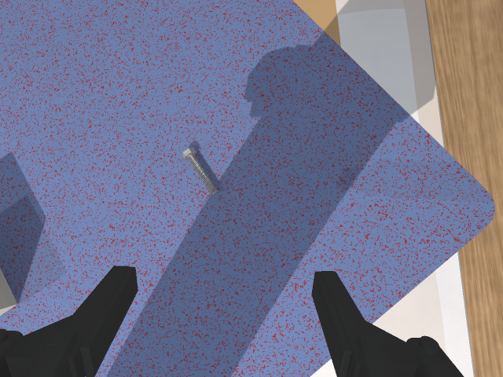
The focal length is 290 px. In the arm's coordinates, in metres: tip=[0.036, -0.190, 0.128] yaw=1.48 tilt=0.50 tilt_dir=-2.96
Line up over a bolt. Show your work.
Bolt: at (199, 170)
Going straight down, the gripper lands at: (253, 252)
Error right in the picture ≈ -0.043 m
Error up in the picture ≈ 0.060 m
Picture right, in the arm's axes = (cos(yaw), sin(yaw)) = (cos(1.48), sin(1.48)) = (0.091, 0.996)
Picture up, in the arm's axes = (-sin(yaw), cos(yaw)) = (-0.996, 0.091)
Move = error right × picture right + error up × picture up = -0.043 × (0.091, 0.996) + 0.060 × (-0.996, 0.091) = (-0.064, -0.037) m
Goal = tip + move = (0.036, -0.190) + (-0.064, -0.037) = (-0.028, -0.227) m
Distance to move = √((-0.064)² + (-0.037)²) = 0.074 m
Lined up before moving (within 0.02 m)? 0.074 ≥ 0.02, so no
